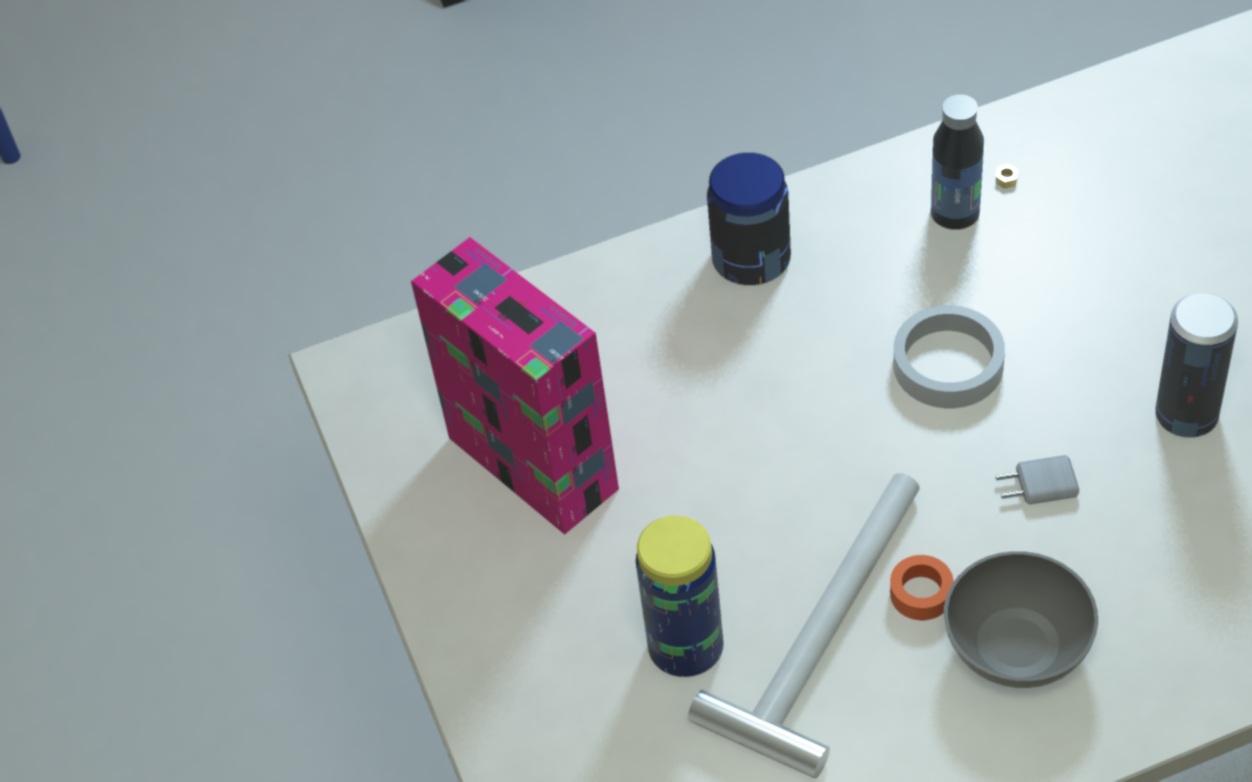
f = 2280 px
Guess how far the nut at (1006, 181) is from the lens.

210 centimeters

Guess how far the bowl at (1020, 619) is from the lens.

182 centimeters

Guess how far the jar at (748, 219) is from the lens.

198 centimeters

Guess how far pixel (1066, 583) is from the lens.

180 centimeters

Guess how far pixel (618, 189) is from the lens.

322 centimeters

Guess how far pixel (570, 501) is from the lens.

188 centimeters

